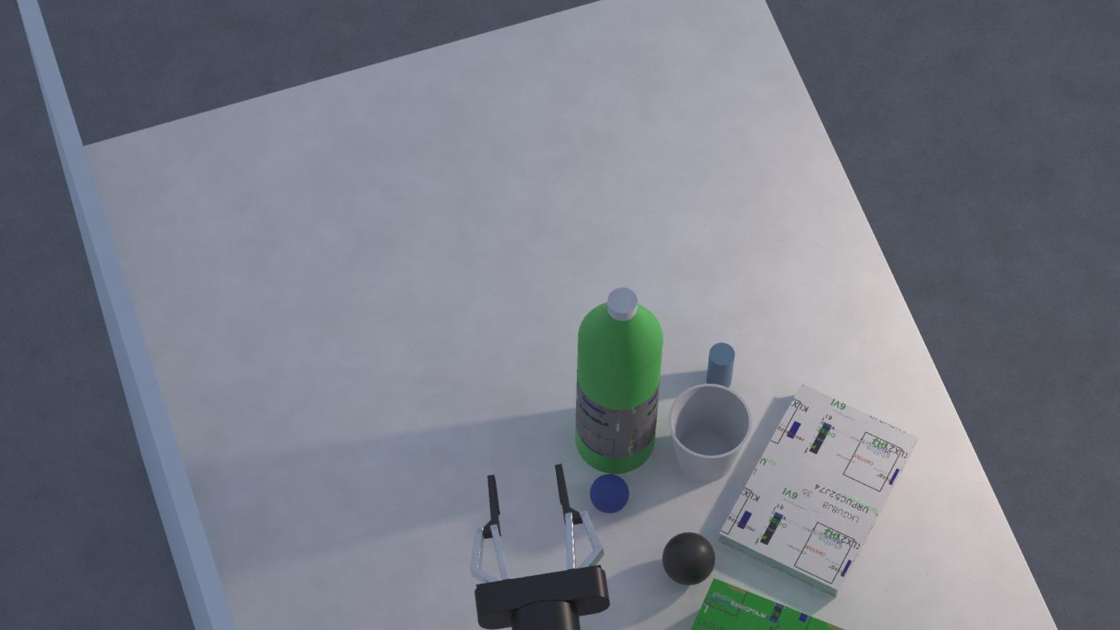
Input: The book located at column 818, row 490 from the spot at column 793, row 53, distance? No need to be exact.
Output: 5 feet
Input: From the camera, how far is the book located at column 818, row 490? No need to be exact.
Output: 10 feet
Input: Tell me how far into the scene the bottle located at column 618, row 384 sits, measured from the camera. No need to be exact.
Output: 10 feet
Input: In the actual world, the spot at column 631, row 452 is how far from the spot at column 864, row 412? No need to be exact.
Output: 1 foot
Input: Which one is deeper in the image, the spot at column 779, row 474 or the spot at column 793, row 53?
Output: The spot at column 793, row 53
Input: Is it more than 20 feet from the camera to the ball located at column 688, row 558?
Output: No
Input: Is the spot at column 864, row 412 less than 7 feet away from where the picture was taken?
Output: No
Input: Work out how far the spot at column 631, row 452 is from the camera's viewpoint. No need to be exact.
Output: 10 feet
